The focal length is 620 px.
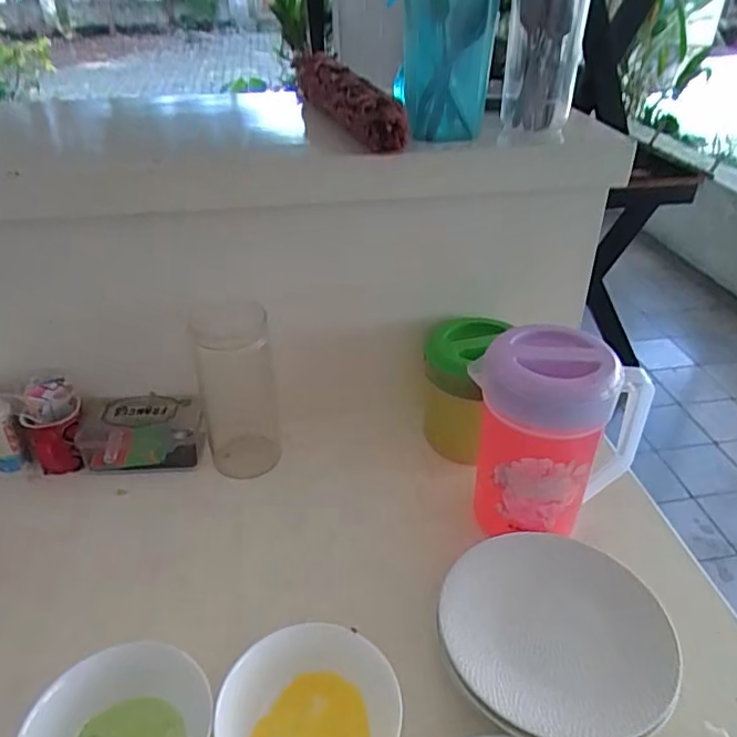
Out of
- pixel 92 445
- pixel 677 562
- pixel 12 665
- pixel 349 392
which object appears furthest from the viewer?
pixel 349 392

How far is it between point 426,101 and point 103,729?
2.311 feet

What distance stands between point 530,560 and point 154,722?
0.37 meters

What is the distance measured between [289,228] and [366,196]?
0.12m

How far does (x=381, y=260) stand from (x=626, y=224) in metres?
1.50

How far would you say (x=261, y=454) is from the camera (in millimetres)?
835

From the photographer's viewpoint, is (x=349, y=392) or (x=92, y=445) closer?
(x=92, y=445)

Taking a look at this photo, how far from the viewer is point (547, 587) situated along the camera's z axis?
591mm

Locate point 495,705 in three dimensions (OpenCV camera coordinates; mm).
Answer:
(103, 274, 503)

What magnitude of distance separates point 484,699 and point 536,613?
0.10 m

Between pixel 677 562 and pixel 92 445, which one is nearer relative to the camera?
pixel 677 562

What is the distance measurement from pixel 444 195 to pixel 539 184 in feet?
0.46

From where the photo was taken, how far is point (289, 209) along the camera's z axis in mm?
759

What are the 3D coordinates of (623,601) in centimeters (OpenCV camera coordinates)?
(23.3, 21.3, 56.7)

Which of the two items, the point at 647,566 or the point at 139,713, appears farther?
the point at 647,566

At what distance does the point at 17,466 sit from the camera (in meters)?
0.80

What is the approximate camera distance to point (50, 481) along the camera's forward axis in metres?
0.79

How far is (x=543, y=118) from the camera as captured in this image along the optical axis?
73.9 cm

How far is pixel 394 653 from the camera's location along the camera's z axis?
2.059 feet

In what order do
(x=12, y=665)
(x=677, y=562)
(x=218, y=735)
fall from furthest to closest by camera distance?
(x=677, y=562), (x=12, y=665), (x=218, y=735)

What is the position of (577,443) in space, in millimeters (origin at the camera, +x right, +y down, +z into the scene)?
(201, 72, 597)

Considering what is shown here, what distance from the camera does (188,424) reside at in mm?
804

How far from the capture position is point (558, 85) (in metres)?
0.72
